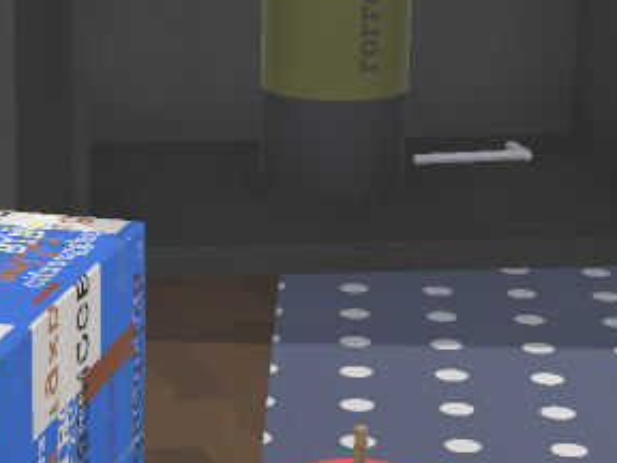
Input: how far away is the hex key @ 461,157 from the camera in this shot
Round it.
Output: 0.85 metres.
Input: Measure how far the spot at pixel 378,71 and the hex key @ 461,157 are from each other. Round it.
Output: 0.09 metres.
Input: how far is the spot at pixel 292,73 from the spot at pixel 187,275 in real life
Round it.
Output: 0.11 metres.
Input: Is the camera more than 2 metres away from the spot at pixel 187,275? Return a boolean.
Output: False
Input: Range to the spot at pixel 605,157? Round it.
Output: 0.86 metres.
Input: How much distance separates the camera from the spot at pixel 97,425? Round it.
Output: 0.48 metres.
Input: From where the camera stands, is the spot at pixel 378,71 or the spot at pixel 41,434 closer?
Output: The spot at pixel 41,434.
